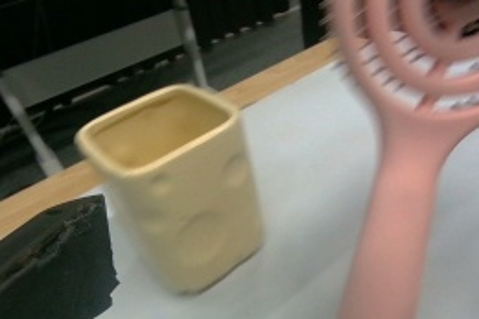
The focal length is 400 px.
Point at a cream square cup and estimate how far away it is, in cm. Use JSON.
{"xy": [166, 168], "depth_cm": 20.9}
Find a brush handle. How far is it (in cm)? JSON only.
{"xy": [409, 192], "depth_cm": 11.5}
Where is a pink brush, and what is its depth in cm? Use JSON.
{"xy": [420, 41], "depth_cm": 10.3}
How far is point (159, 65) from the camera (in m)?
2.05
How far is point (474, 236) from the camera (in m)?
0.28
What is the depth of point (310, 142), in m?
0.40
